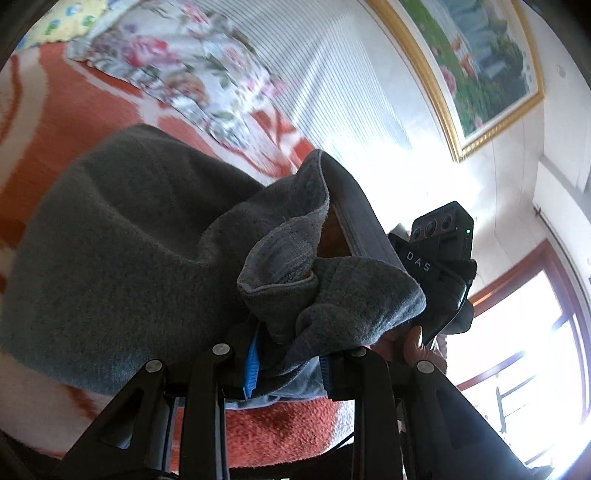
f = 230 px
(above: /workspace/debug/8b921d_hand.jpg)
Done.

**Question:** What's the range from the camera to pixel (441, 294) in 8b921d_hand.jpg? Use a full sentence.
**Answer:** Seen from the camera, pixel (441, 294) in 8b921d_hand.jpg lies at a depth of 14 cm.

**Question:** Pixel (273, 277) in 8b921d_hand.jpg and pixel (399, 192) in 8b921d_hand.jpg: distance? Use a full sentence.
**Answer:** The direct distance between pixel (273, 277) in 8b921d_hand.jpg and pixel (399, 192) in 8b921d_hand.jpg works out to 94 cm.

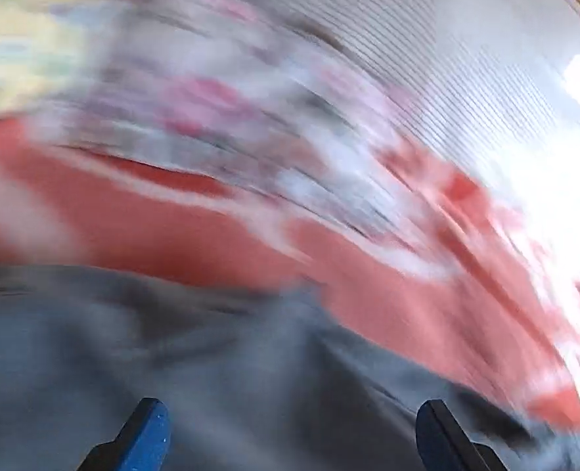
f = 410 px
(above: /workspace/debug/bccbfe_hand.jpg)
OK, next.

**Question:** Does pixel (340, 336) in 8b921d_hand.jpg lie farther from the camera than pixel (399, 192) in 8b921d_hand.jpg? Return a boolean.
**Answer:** false

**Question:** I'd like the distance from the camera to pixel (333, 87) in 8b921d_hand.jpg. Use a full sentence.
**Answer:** Pixel (333, 87) in 8b921d_hand.jpg lies at roughly 50 cm from the camera.

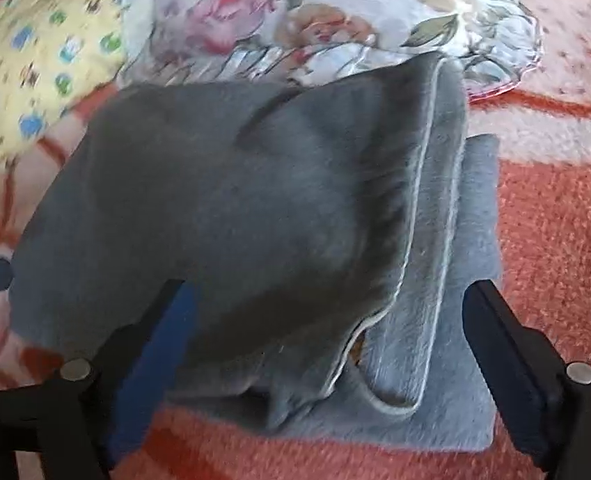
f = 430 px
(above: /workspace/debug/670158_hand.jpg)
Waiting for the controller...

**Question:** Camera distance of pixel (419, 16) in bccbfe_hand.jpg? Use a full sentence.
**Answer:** Pixel (419, 16) in bccbfe_hand.jpg sits 50 cm from the camera.

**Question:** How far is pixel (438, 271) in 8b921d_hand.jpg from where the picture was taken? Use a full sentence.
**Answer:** Seen from the camera, pixel (438, 271) in 8b921d_hand.jpg lies at a depth of 14 cm.

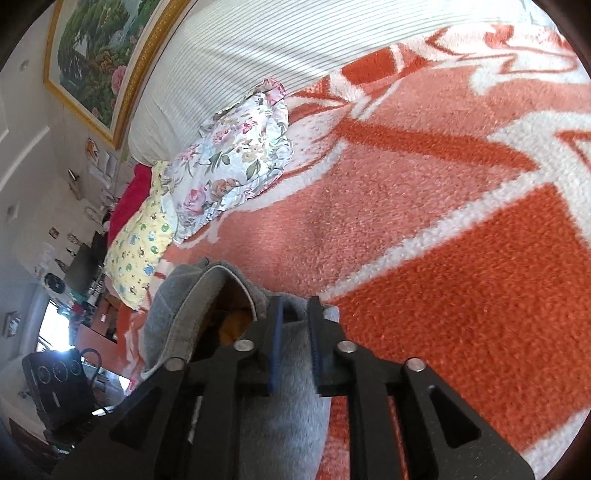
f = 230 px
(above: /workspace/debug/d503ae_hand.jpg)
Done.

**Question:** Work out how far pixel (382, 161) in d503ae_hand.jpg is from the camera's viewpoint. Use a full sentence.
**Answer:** Pixel (382, 161) in d503ae_hand.jpg is at a depth of 23 cm.

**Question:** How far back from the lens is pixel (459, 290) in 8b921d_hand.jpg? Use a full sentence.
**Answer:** The distance between the lens and pixel (459, 290) in 8b921d_hand.jpg is 14 cm.

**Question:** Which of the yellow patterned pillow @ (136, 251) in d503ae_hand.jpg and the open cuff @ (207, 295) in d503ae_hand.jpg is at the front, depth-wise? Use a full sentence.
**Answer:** In the comparison between the yellow patterned pillow @ (136, 251) in d503ae_hand.jpg and the open cuff @ (207, 295) in d503ae_hand.jpg, the closer to the camera is the open cuff.

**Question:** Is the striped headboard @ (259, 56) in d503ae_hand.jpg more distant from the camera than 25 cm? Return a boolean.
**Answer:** true

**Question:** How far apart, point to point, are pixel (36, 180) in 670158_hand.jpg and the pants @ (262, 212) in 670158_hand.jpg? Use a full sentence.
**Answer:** The actual distance between pixel (36, 180) in 670158_hand.jpg and the pants @ (262, 212) in 670158_hand.jpg is close to 40 cm.

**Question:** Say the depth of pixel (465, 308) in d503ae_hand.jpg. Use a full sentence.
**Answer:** The distance from the camera to pixel (465, 308) in d503ae_hand.jpg is 11 cm.

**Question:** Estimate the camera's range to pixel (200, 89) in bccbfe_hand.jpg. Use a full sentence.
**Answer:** The distance from the camera to pixel (200, 89) in bccbfe_hand.jpg is 37 cm.

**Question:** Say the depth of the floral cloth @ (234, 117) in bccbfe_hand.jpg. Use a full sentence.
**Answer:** The floral cloth @ (234, 117) in bccbfe_hand.jpg has a depth from the camera of 39 cm.

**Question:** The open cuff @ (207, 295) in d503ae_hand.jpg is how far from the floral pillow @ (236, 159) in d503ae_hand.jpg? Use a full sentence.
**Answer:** The vector from the floral pillow @ (236, 159) in d503ae_hand.jpg to the open cuff @ (207, 295) in d503ae_hand.jpg has a length of 37 cm.

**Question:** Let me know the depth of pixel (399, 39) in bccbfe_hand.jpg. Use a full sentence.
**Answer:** Measured from the camera, pixel (399, 39) in bccbfe_hand.jpg is 52 cm away.

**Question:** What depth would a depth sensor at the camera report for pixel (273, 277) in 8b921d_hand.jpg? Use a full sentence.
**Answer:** The estimated depth of pixel (273, 277) in 8b921d_hand.jpg from the camera is 10 cm.

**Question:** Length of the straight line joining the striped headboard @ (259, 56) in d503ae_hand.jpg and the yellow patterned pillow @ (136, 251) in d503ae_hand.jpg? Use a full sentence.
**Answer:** As the crow flies, the striped headboard @ (259, 56) in d503ae_hand.jpg to the yellow patterned pillow @ (136, 251) in d503ae_hand.jpg is 64 cm.

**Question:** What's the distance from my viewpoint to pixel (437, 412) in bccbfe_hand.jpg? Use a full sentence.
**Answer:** As far as I can tell, pixel (437, 412) in bccbfe_hand.jpg is 9 cm from the camera.

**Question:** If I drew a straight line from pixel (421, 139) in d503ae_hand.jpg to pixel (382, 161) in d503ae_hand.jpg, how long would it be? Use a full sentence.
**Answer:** The 3D distance between pixel (421, 139) in d503ae_hand.jpg and pixel (382, 161) in d503ae_hand.jpg comes to 5 cm.

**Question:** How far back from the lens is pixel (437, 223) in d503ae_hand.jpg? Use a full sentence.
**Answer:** The depth at pixel (437, 223) in d503ae_hand.jpg is 15 cm.

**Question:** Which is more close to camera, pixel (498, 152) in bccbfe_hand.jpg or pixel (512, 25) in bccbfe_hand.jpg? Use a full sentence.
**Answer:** In the comparison between pixel (498, 152) in bccbfe_hand.jpg and pixel (512, 25) in bccbfe_hand.jpg, the closer to the camera is pixel (512, 25) in bccbfe_hand.jpg.

